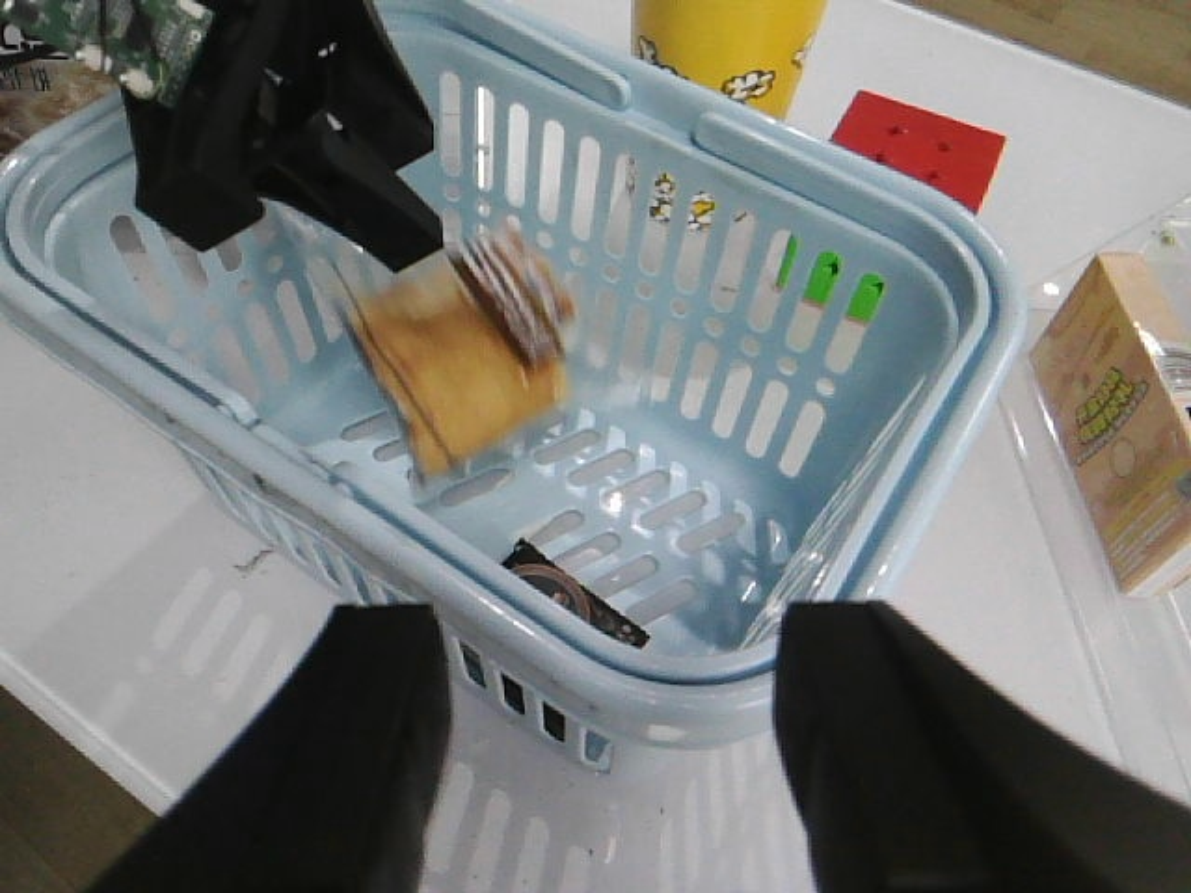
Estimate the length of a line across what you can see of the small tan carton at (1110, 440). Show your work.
True size ≈ 15.8 cm
Edge pixels: (1110, 253), (1110, 564)
Apparent size = 564 - 253 = 311 px
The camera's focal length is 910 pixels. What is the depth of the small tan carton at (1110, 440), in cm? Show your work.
Depth = focal length · true size / apparent size = 910 · 15.8 / 311 = 46.2 cm
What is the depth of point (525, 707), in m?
0.364
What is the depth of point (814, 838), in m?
0.095
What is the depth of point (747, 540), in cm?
45.3
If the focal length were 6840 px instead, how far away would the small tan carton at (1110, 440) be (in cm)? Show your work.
Depth = focal length · true size / apparent size = 6840 · 15.8 / 311 = 347.5 cm
